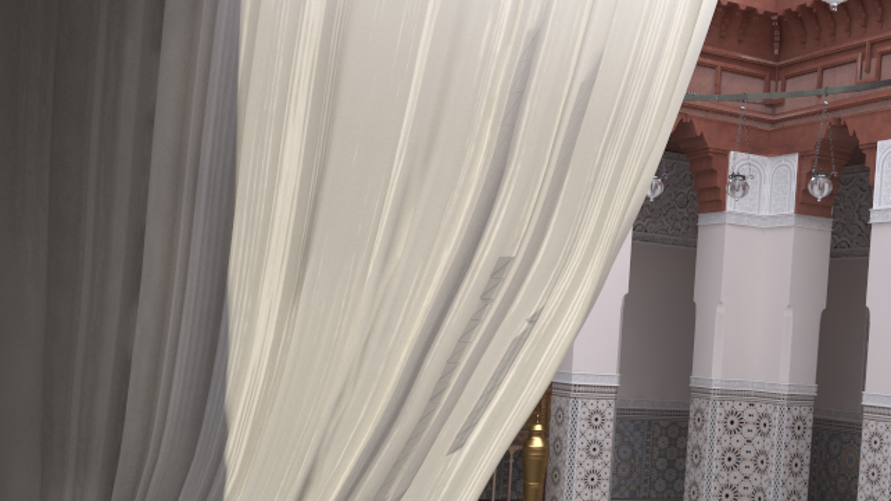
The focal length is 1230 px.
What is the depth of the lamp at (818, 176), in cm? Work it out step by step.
Opposite edges: (827, 95), (809, 193)
Actual size: about 32.6 cm
Apparent size = sqrt((827 - 809)^2 + (193 - 95)^2) = 100 px
Distance = focal length * actual size / apparent size = 1230 * 32.6 / 100 = 401.0 cm
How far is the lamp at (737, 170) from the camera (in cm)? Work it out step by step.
Opposite edges: (741, 104), (740, 199)
Actual size: about 32.5 cm
Apparent size = sqrt((741 - 740)^2 + (199 - 104)^2) = 95 px
Distance = focal length * actual size / apparent size = 1230 * 32.5 / 95 = 420.8 cm
